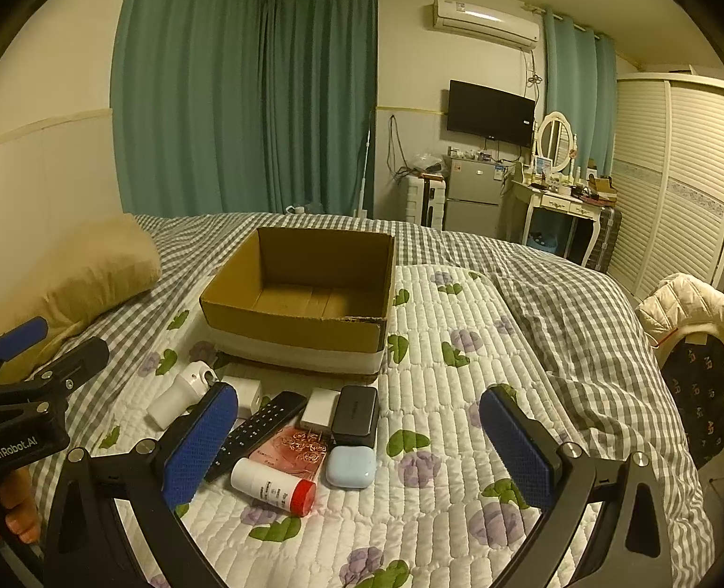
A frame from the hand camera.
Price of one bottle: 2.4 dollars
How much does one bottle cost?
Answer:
One bottle costs 2.4 dollars.
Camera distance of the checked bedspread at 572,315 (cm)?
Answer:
33.0 cm
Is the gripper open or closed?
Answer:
The gripper is open.
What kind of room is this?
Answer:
A bedroom
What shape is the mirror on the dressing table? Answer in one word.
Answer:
Oval
